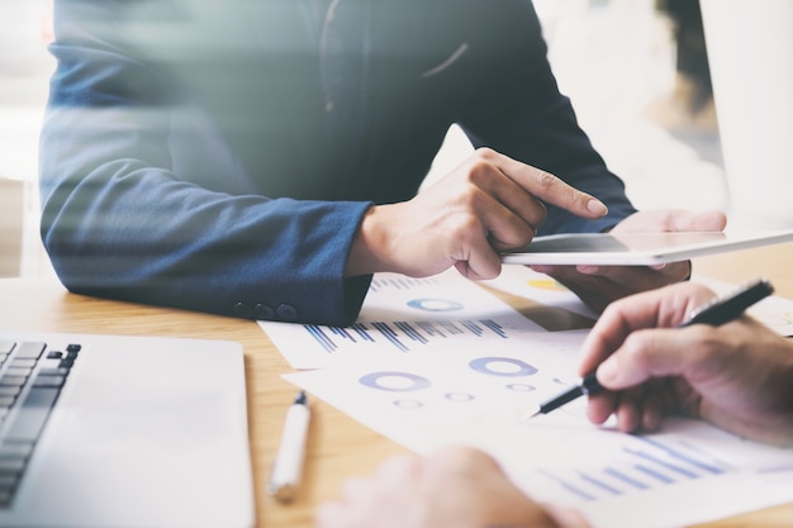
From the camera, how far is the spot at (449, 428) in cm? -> Approximately 53.9 centimetres
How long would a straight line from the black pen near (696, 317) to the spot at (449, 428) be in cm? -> Approximately 12.5 centimetres
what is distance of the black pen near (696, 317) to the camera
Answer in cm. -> Approximately 53.5 centimetres
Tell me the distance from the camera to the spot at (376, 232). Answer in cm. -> Approximately 70.0 centimetres
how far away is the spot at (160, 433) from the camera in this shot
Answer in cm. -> Approximately 50.8 centimetres
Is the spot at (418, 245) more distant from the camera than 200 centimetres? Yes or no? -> No
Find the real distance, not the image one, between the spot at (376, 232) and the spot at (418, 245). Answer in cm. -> Approximately 2.7 centimetres
